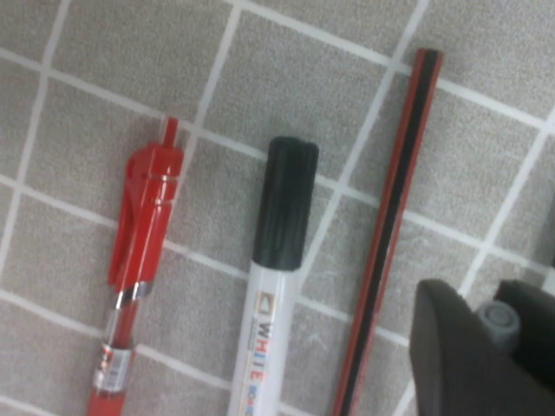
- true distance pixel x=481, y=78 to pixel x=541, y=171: 3.3 cm
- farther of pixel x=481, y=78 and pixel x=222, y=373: Pixel x=222, y=373
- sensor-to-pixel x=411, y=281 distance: 17.0 cm
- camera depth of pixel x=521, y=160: 15.8 cm
